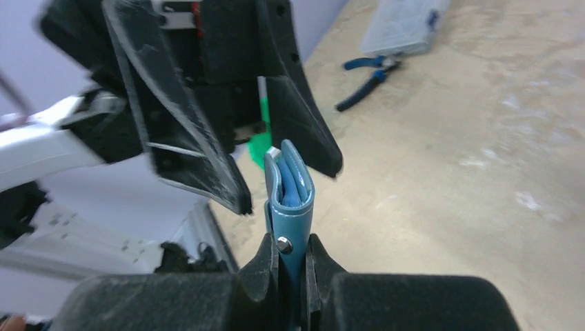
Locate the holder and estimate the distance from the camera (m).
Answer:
[290, 200], 0.113 m

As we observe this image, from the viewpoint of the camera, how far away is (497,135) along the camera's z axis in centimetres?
35.9

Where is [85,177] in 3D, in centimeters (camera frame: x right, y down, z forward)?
(-50.4, 1.8, 70.4)

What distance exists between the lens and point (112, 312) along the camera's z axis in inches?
1.25

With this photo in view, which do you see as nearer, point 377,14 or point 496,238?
point 496,238

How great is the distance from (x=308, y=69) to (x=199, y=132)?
0.663 m

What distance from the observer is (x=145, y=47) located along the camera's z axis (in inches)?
5.90

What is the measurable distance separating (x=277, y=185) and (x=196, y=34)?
12.2 cm

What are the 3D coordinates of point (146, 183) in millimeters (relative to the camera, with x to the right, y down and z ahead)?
(-394, 36, 775)

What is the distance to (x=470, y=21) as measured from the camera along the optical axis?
0.467 metres

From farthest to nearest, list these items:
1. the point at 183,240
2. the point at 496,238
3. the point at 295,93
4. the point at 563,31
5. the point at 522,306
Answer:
the point at 183,240 → the point at 563,31 → the point at 496,238 → the point at 522,306 → the point at 295,93

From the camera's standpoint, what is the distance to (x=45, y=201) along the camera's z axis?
0.416 meters

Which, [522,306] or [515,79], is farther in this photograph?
[515,79]

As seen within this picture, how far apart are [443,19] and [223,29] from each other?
468mm

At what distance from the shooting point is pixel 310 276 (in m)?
0.085

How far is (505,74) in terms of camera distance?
0.388m

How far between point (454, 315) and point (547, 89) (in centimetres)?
42.9

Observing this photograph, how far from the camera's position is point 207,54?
183mm
